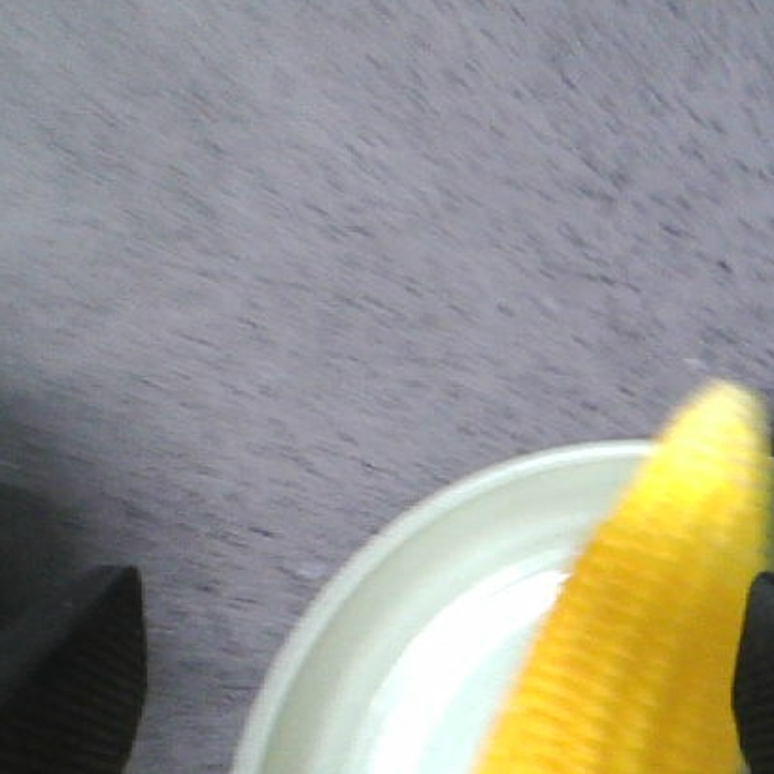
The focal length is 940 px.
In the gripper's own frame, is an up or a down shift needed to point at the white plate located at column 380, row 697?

down

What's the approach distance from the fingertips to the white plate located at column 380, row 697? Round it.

~9 centimetres

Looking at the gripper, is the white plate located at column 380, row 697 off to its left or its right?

left

